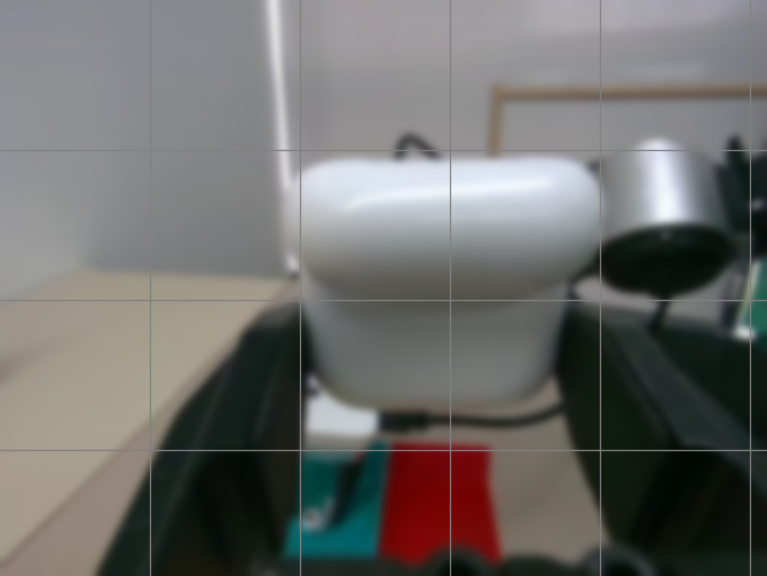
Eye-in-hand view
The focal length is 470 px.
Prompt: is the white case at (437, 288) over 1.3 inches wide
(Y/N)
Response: Y

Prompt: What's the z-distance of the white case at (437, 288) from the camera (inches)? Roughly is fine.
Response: 3

